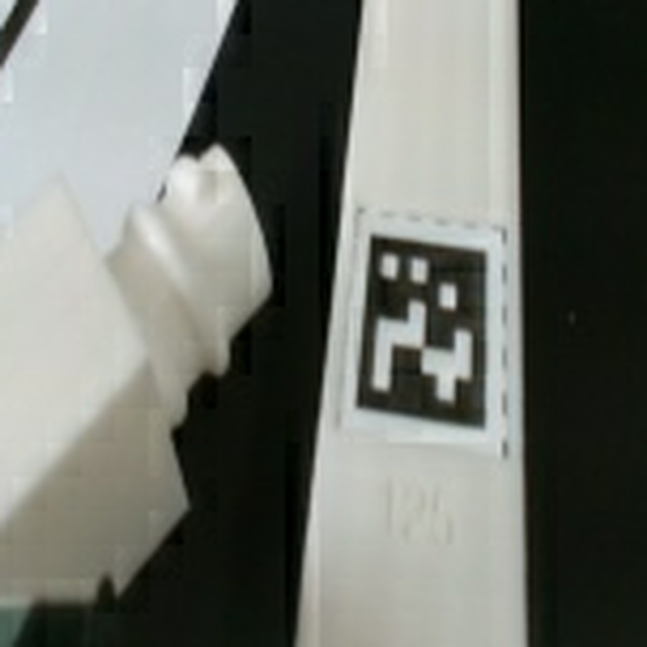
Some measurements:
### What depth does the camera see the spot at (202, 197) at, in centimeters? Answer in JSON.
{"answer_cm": 12.6}

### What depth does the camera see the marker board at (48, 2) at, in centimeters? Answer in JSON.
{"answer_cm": 18.4}

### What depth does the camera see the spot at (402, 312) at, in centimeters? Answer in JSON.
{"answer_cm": 10.8}

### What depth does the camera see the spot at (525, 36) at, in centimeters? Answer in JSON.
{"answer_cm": 17.3}

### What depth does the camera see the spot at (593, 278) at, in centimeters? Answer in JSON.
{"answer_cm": 14.6}

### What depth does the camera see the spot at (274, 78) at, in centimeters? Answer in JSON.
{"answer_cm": 17.2}

